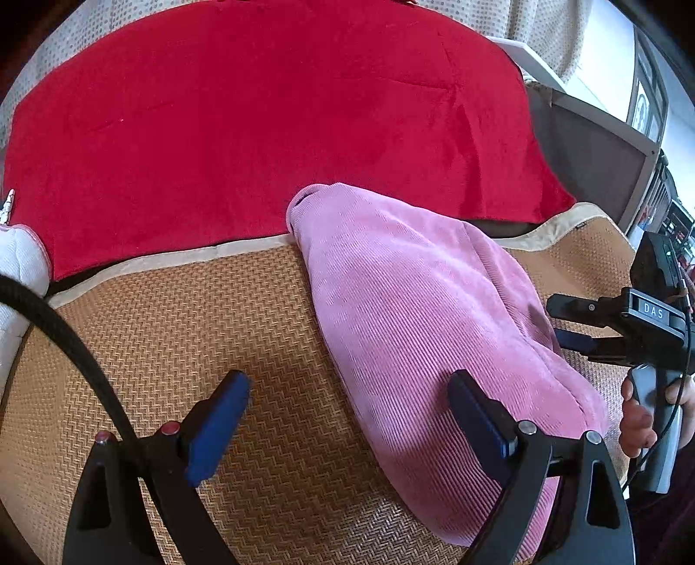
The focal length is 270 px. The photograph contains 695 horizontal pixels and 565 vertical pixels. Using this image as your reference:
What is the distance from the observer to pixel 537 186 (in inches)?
22.03

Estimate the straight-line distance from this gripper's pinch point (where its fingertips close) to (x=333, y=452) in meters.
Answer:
0.10

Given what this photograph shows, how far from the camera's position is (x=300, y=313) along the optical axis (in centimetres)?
28.3

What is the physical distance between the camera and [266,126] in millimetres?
341

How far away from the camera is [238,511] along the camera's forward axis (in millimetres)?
135

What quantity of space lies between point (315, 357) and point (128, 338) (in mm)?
212

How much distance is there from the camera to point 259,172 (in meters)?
0.36

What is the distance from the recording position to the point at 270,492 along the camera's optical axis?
0.499 feet

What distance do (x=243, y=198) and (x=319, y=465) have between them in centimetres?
35.8

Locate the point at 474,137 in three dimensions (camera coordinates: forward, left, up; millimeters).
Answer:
(454, -277, 342)

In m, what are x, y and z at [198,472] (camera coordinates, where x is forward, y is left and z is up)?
(0.062, 0.047, -0.056)

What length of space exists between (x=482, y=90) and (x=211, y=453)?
30.11 inches

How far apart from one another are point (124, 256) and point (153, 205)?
0.10 m

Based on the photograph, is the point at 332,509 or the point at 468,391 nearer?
the point at 468,391

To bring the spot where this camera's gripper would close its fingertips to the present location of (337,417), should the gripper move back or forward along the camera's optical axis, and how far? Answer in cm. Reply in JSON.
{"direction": "forward", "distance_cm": 7.5}

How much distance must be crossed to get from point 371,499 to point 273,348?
16.2 centimetres

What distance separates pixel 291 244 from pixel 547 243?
61.1cm

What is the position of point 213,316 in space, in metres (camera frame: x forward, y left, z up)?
(0.264, 0.143, -0.022)

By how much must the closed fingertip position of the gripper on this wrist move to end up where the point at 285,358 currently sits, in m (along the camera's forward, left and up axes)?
(0.111, 0.057, -0.023)

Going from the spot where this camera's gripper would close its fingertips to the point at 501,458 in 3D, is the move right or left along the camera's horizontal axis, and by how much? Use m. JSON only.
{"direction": "right", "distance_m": 0.048}

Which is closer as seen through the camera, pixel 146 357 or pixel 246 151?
pixel 146 357

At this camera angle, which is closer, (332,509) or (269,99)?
(332,509)

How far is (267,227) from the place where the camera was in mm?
384

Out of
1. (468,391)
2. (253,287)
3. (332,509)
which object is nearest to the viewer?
(468,391)

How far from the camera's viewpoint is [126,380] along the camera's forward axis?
18.5 cm

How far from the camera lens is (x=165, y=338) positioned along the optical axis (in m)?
0.23

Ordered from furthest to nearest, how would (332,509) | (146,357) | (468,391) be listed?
(146,357) > (332,509) > (468,391)
